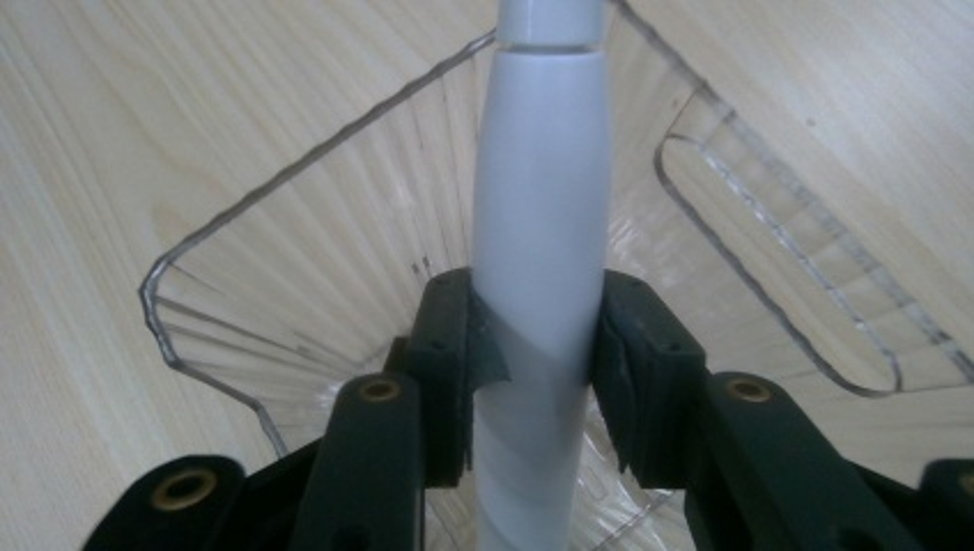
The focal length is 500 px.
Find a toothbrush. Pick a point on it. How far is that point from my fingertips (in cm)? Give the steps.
Where the fingertips would meet: pixel (525, 304), depth ≈ 11.2 cm
Toothbrush: pixel (545, 152), depth ≈ 7.8 cm
Ahead = object depth - fingertip depth = 7.8 - 11.2 = -3.4 cm
Right of the fingertips ≈ 0.0 cm
Down from the fingertips ≈ -2.6 cm
Total distance = √(ahead² + right² + down²) = √((-3.4)² + 0.0² + (-2.6)²) = 4.3 cm
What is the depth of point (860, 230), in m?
0.20
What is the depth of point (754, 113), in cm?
21.3
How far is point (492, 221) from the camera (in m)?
0.08
